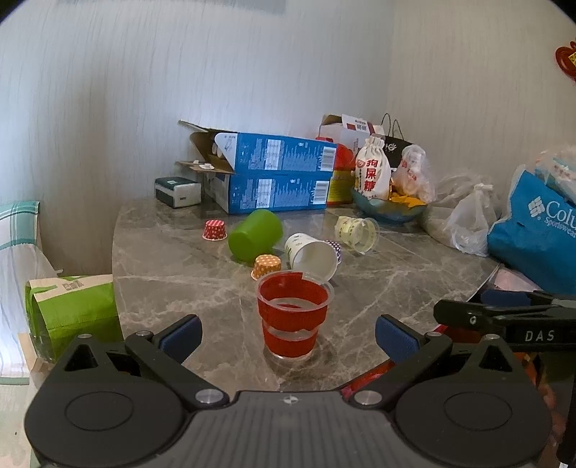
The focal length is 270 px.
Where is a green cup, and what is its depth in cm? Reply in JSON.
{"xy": [256, 234], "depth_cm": 43.7}
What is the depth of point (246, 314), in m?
0.330
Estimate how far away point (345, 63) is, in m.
0.913
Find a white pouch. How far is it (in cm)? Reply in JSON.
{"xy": [373, 166], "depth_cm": 70.9}
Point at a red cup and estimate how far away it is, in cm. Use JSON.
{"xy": [292, 299], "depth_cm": 28.6}
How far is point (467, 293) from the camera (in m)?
0.430
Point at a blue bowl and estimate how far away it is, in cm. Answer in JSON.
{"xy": [387, 212], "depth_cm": 71.1}
